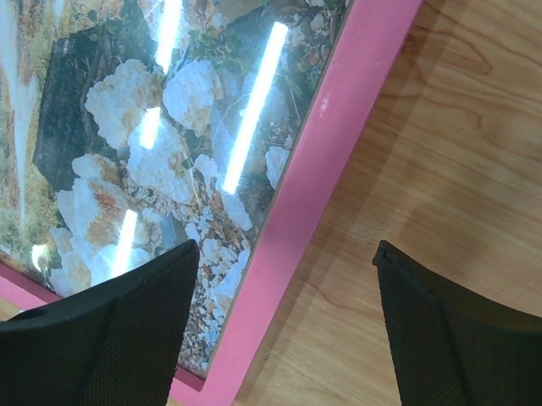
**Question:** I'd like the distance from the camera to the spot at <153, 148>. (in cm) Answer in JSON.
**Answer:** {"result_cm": 18.2}

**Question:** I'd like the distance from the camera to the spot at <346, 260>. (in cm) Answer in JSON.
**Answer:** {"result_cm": 17.7}

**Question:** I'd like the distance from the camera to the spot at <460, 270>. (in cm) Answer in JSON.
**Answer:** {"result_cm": 15.8}

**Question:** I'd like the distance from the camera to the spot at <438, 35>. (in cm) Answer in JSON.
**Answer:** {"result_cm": 12.8}

